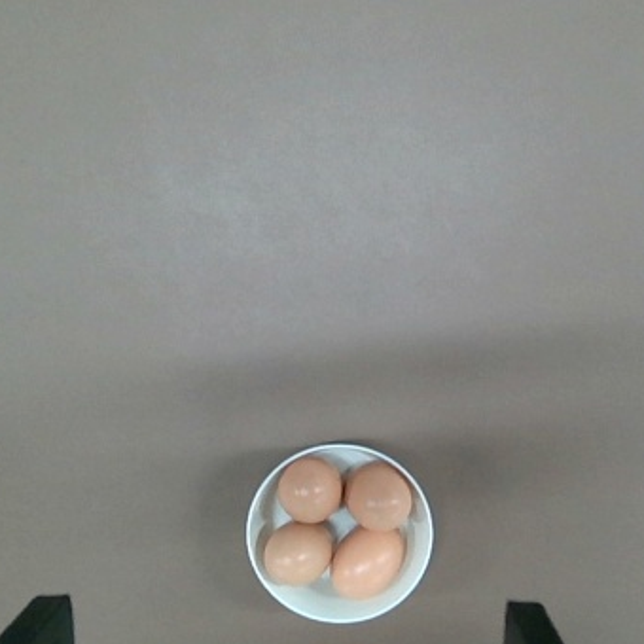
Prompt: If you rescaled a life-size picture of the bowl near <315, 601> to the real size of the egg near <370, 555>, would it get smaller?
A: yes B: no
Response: A

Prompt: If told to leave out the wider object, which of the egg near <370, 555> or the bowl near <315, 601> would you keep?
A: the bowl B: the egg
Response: B

